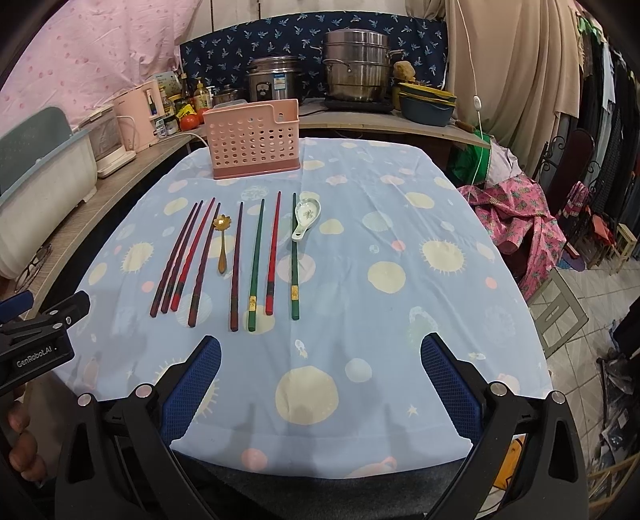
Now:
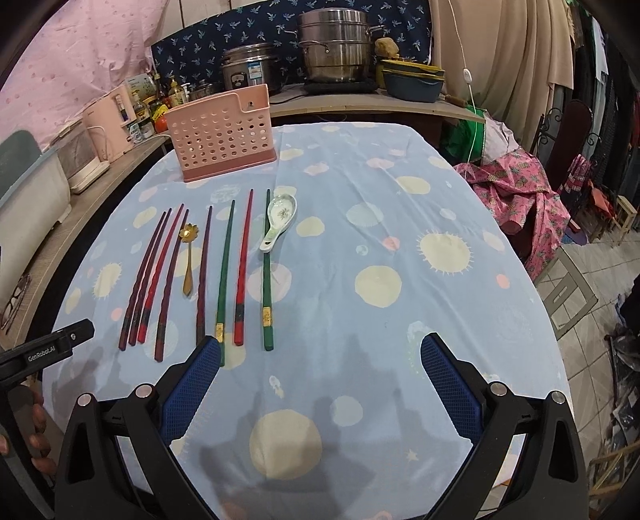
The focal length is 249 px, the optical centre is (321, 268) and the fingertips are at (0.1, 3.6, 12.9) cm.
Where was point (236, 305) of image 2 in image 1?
[268, 283]
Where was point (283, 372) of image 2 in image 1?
[306, 337]
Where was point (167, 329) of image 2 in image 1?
[200, 300]
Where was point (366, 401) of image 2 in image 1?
[374, 364]
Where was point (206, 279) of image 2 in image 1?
[239, 261]
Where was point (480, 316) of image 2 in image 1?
[470, 309]
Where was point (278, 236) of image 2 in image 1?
[305, 231]
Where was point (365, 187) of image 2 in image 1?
[378, 199]
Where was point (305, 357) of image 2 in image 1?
[325, 328]
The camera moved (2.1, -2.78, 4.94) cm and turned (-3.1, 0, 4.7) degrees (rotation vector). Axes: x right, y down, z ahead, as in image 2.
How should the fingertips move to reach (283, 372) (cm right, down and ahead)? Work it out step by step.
Same point in image 1: (306, 337)
Lens distortion: too large to triangulate
Depth by eye ≈ 18.0 cm
Right of the camera ≈ -3.0 cm
Down from the camera ≈ 8.1 cm
From the fingertips = (right, down, depth) - fingertips = (-3.0, 8.1, 18.0) - (0.1, 3.6, 12.9) = (-3.1, 4.5, 5.1) cm
Between the fingers? no
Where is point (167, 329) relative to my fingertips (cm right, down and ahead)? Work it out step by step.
Same point in image 1: (200, 300)
Lens distortion: too large to triangulate
Depth by eye ≈ 20.8 cm
Right of the camera ≈ -15.5 cm
Down from the camera ≈ 6.1 cm
From the fingertips = (right, down, depth) - fingertips = (-15.5, 6.1, 20.8) - (0.1, 3.6, 12.9) = (-15.6, 2.5, 7.9) cm
Between the fingers? no
